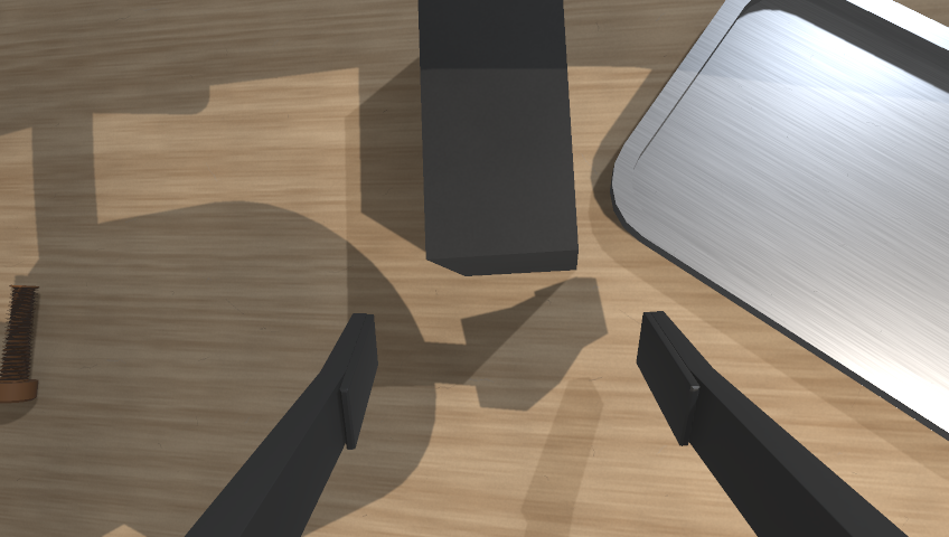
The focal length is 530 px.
Please identify which of the bolt at <18, 348> and the tray at <811, 184> is closest to the gripper fingertips. Use a full sentence.
Answer:
Of the bolt at <18, 348> and the tray at <811, 184>, the manipulator's fingertips sit nearer to the tray.
what's the side-to-side gap from the fingers to the spot at pixel <141, 536>
Roughly is fine. Use a full sentence.
Answer:
With respect to the gripper tips, the lateral displacement of the spot at pixel <141, 536> is 14 centimeters left.
Which of the block at <497, 137> and the spot at pixel <844, 324> sits nearer to my fingertips? Use a full sentence.
Answer:
Of the block at <497, 137> and the spot at pixel <844, 324>, the fingers are closer to the block at <497, 137>.
From the wrist cam's point of view, where is the spot at pixel <245, 349> relative to the gripper's aim, horizontally and vertically? Roughly is fine. Use a full sentence.
Answer:
The gripper is lined up with the spot at pixel <245, 349> once it moves 10 centimeters left and 3 centimeters down.
